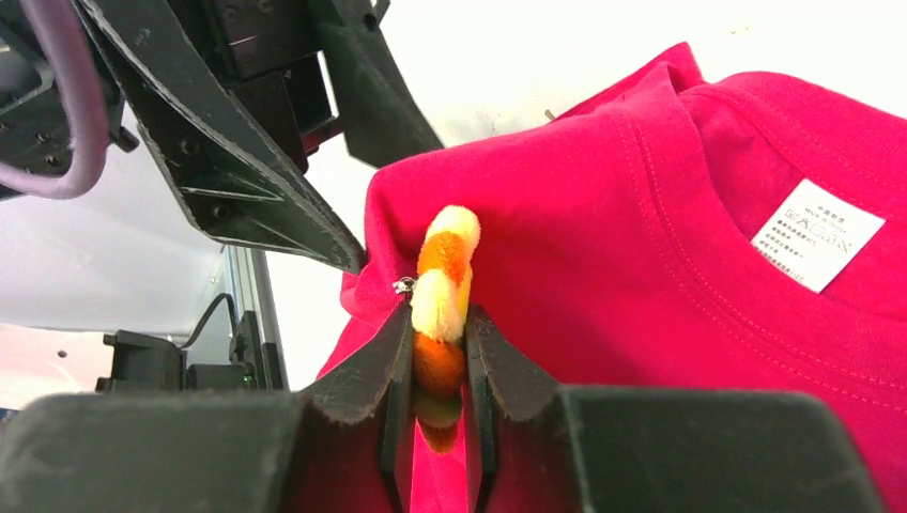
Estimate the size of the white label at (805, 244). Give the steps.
Actual size ≈ 2.8 cm
Edge pixels: (783, 271), (843, 201)
Size in the image = √((843 − 783)² + (271 − 201)²) = 92 px
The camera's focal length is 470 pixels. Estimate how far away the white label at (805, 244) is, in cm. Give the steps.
Depth = focal length × actual size ÷ size in the image = 470 × 2.8 ÷ 92 = 14.3 cm
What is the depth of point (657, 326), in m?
0.161
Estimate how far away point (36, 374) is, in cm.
37.4
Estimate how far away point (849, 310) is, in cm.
13.8
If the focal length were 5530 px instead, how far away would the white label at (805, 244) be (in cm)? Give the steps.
Depth = focal length × actual size ÷ size in the image = 5530 × 2.8 ÷ 92 = 168.3 cm
